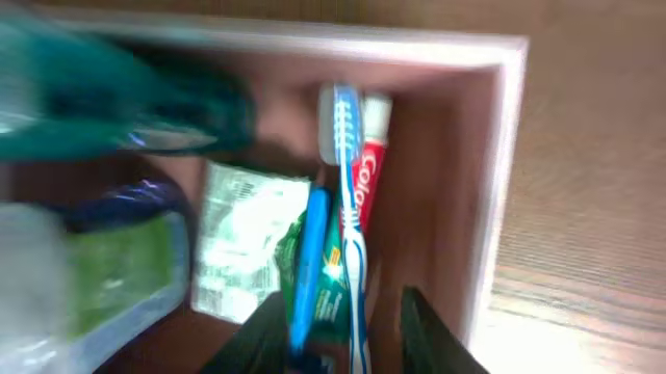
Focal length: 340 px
Prompt: Tell me whether the container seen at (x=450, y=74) is left or right of the end effector.
Response: right

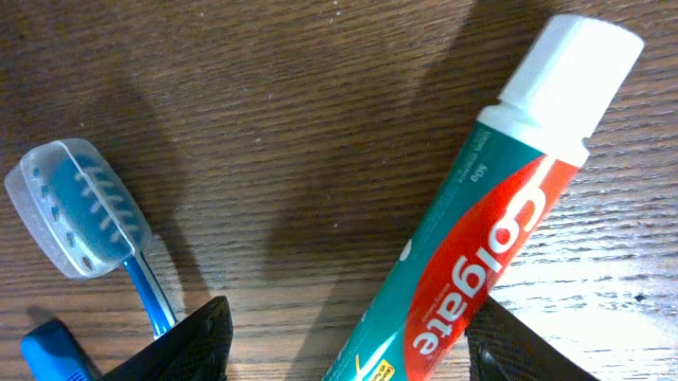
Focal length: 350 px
Prompt: Tell me whether the red-and-green toothpaste tube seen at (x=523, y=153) is left or right of the end effector.
Response: right

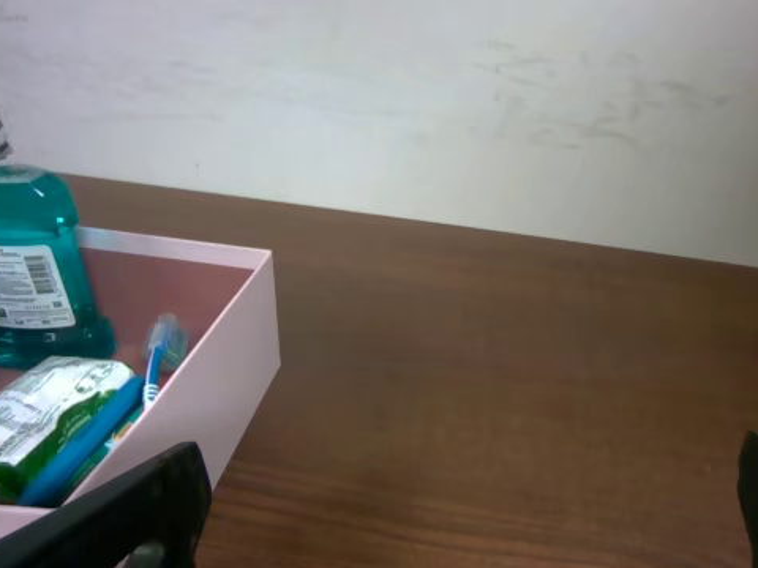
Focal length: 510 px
Prompt: Tell me whether the teal plastic mouthwash bottle is left or right of the end effector.
Response: left

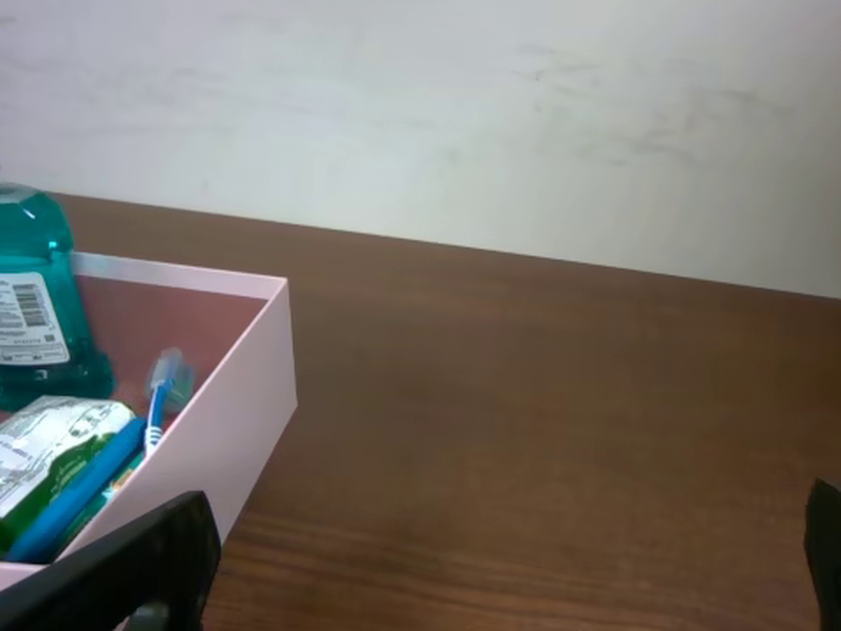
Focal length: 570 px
Prompt: Tell me whether the teal plastic mouthwash bottle is left or right of the end effector.
Response: left

